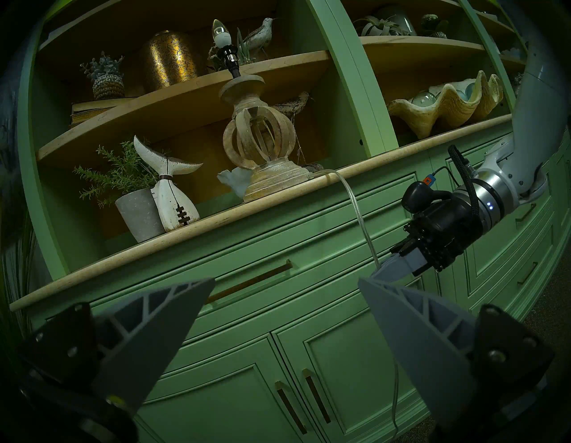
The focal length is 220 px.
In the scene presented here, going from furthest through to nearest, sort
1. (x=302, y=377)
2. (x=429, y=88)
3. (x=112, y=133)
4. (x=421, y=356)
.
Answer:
(x=429, y=88), (x=112, y=133), (x=302, y=377), (x=421, y=356)

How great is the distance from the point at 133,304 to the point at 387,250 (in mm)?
454

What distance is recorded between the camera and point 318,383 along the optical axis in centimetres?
42.7

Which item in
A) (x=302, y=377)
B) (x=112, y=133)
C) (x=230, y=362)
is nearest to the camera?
(x=230, y=362)

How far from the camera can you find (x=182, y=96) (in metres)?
0.477

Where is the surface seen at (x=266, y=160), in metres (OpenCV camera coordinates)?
(-0.032, -0.108, 0.377)

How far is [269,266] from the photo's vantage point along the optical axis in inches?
15.24

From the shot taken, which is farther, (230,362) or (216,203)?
(216,203)

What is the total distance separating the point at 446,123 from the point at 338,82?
0.510 metres

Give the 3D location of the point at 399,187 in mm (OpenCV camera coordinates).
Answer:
(237, -73, 433)

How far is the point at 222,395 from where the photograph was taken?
1.264 ft

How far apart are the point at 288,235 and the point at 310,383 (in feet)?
0.977

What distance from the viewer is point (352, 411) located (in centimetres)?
46.8

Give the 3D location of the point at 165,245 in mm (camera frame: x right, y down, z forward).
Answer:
(-183, 35, 320)

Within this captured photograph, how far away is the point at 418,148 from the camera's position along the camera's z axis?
0.420m

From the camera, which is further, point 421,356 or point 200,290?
point 200,290

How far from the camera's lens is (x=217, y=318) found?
1.218 feet

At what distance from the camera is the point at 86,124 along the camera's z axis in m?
0.417

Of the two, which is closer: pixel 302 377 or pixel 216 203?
pixel 302 377

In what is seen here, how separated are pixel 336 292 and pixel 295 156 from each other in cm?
43.6

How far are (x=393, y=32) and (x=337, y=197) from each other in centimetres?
70.9

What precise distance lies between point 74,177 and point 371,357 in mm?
983

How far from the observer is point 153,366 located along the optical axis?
6.6 cm
